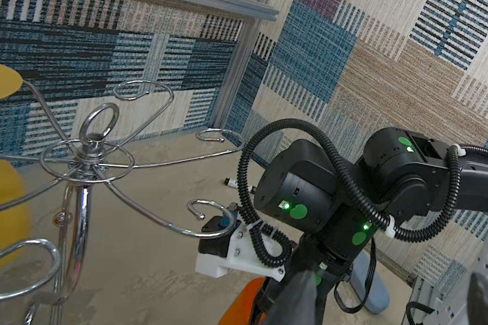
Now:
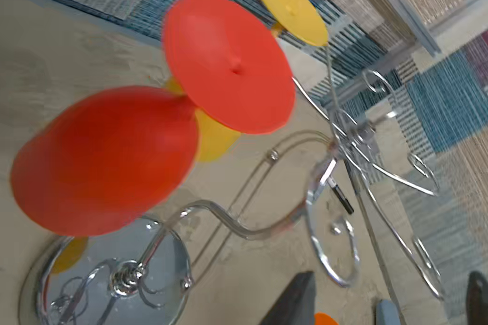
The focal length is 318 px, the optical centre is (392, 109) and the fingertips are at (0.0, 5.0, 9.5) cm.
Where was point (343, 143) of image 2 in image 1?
[80, 170]
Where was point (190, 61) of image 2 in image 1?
out of view
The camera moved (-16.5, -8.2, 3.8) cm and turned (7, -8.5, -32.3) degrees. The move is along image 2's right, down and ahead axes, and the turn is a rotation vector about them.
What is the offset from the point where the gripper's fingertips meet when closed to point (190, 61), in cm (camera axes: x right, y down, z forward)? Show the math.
Match in image 1: out of view, so can't triangulate
Depth ≈ 14.4 cm
Right of the camera ≈ -9.1 cm
Down from the camera ≈ -2.0 cm
Offset = (right, down, depth) - fingertips = (-9.1, -2.0, 14.4) - (0.0, 5.0, 9.5) = (-9.1, -7.0, 4.9) cm
If I closed now, would that point be between the fingertips? no
